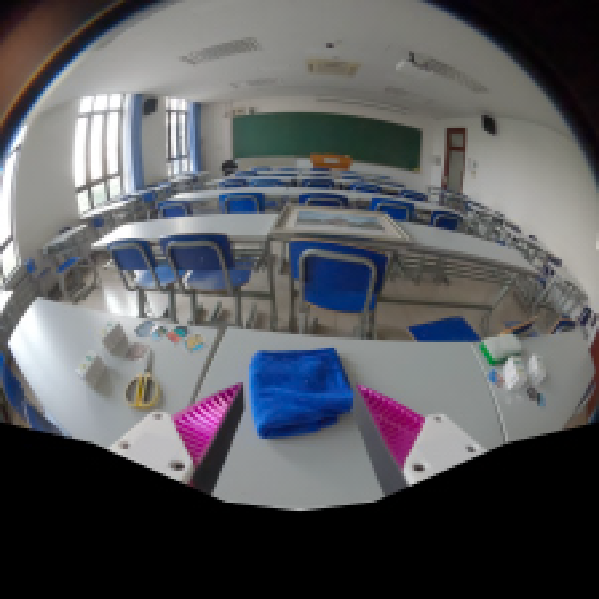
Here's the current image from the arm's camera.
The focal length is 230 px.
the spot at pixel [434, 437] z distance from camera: 7.5 centimetres.
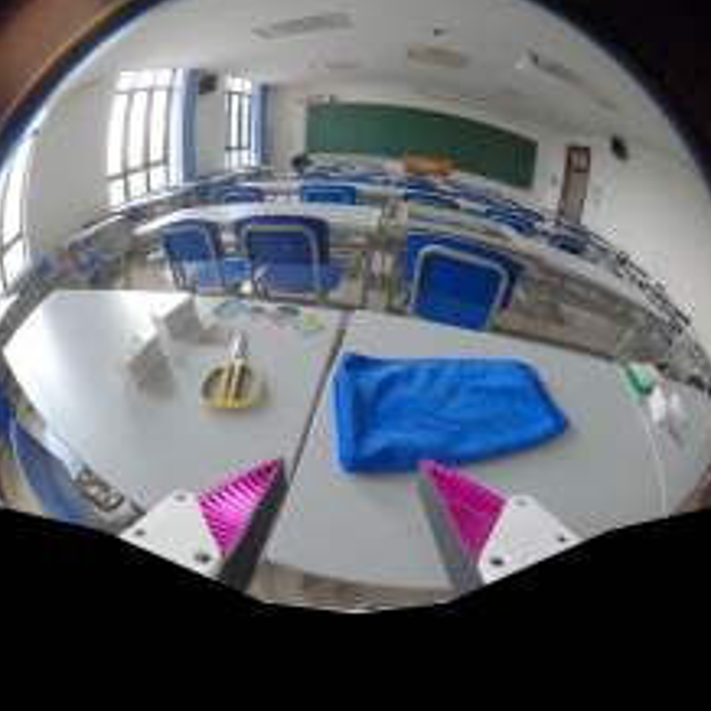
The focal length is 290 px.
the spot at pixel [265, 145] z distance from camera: 527.4 centimetres.
